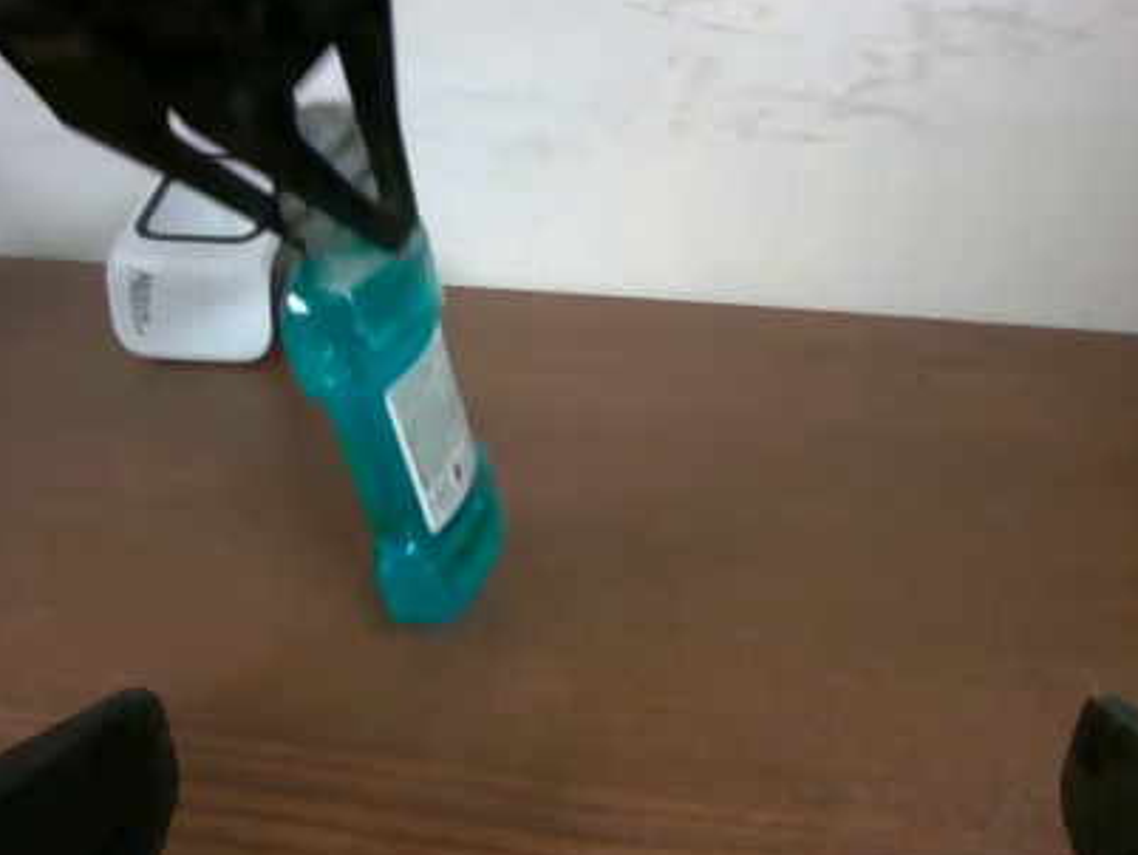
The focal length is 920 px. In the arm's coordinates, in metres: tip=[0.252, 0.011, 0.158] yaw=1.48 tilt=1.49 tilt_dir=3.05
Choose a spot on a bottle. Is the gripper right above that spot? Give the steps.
Bottle: pixel (360, 298)
Going straight down, the gripper lands: below the image
Error right in the image ≈ -0.074 m
Error up in the image ≈ 0.185 m
Image right, in the arm's axes = (cos(yaw), sin(yaw)) = (cos(1.48), sin(1.48)) = (0.091, 0.996)
Image up, in the arm's axes = (-sin(yaw), cos(yaw)) = (-0.996, 0.091)
Move = error right × image right + error up × image up = -0.074 × (0.091, 0.996) + 0.185 × (-0.996, 0.091) = (-0.191, -0.057) m
New position = tip + move = (0.252, 0.011) + (-0.191, -0.057) = (0.061, -0.046) m
Distance to move = √((-0.191)² + (-0.057)²) = 0.199 m
Lined up (within 0.02 m)? 0.199 ≥ 0.02, so no
